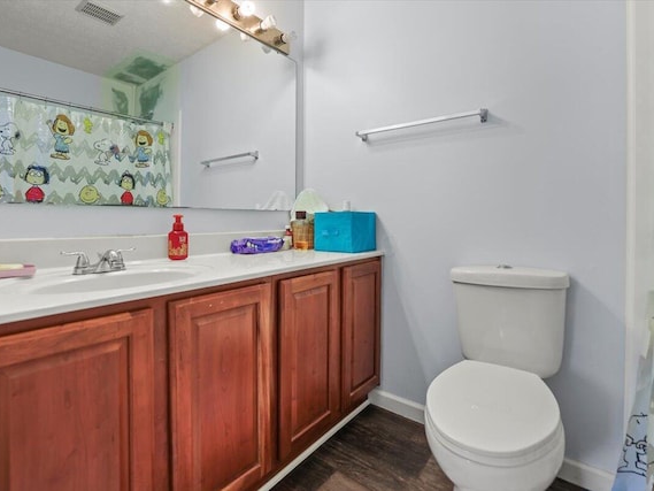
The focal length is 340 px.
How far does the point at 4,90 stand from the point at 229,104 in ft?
2.85

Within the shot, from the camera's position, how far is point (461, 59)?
153 cm

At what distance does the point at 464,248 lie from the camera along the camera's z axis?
1.53 m

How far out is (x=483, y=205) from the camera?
4.87ft

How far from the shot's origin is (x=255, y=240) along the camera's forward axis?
165 cm

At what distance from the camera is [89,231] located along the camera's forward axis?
1228mm

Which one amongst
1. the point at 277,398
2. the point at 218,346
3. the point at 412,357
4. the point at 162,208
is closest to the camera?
the point at 218,346

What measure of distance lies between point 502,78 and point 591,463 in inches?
60.8

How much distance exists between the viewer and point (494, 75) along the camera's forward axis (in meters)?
1.45

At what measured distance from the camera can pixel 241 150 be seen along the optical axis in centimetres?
177

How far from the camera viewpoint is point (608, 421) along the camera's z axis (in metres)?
1.26

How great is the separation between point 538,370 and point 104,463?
1360mm

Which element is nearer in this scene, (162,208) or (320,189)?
(162,208)

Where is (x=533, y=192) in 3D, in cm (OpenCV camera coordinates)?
(83, -21, 137)

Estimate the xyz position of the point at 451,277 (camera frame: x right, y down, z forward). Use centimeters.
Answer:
(51, 13, 142)

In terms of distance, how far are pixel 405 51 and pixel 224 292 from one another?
147 cm

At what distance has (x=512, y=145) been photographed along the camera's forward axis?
142 cm

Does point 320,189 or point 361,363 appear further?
point 320,189

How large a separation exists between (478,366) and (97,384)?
1192 millimetres

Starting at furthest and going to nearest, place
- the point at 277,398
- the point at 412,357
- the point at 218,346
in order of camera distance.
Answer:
the point at 412,357
the point at 277,398
the point at 218,346

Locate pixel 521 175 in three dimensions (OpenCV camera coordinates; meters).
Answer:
(0.79, -0.29, 1.40)

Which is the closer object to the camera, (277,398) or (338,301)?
(277,398)

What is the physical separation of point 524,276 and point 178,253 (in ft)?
4.41
